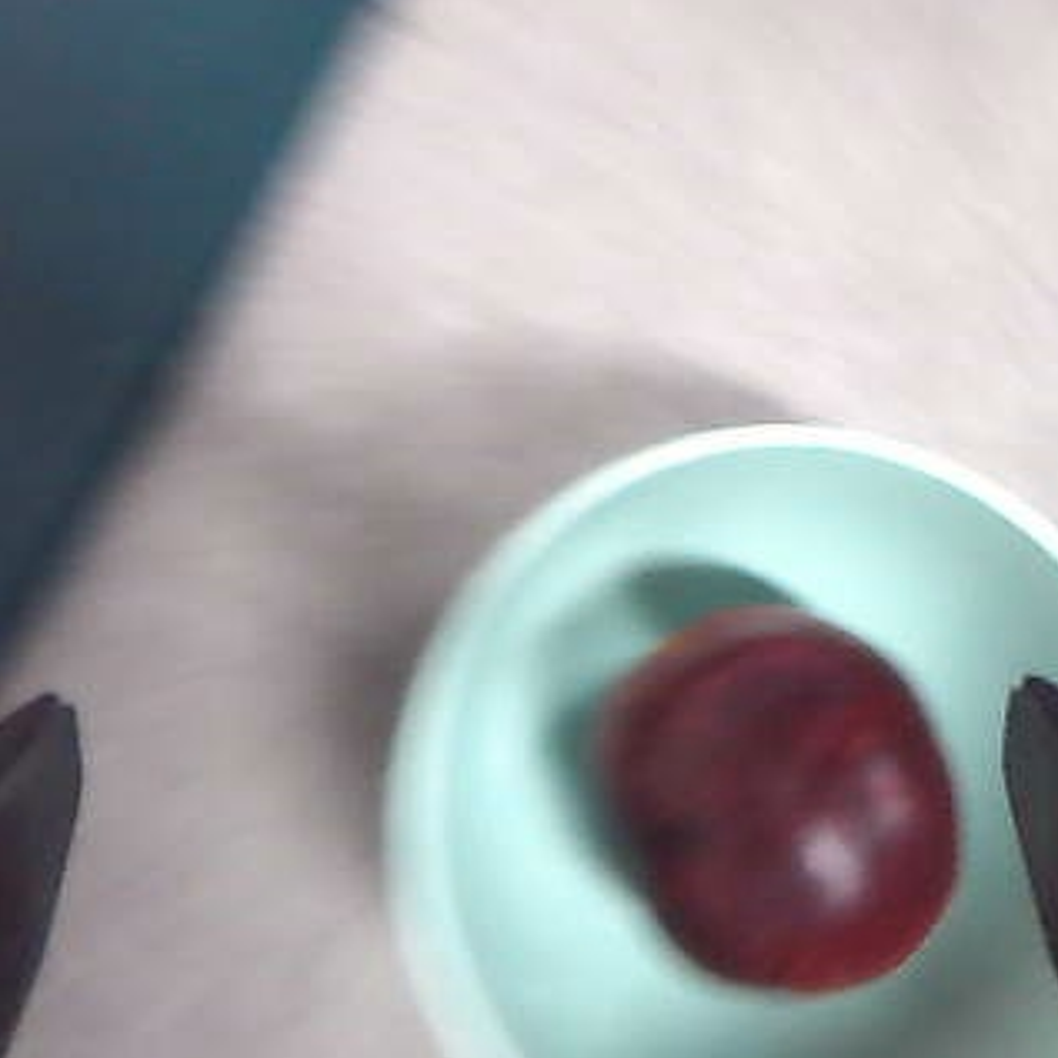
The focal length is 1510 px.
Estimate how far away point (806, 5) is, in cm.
31.1
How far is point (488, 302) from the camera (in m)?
0.296
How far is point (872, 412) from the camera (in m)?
0.294
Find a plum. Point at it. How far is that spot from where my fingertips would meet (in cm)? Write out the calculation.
Where the fingertips would meet: pixel (561, 730), depth ≈ 12.3 cm
Plum: pixel (772, 772), depth ≈ 22.6 cm
Forward = object depth − fingertip depth = 22.6 − 12.3 = 10.3 cm
Right of the fingertips ≈ 3.2 cm
Down from the fingertips ≈ 3.1 cm
Straight-line distance = √(forward² + right² + down²) = √(10.3² + 3.2² + 3.1²) = 11.2 cm
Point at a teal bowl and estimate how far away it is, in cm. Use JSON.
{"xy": [595, 1046], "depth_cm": 25.2}
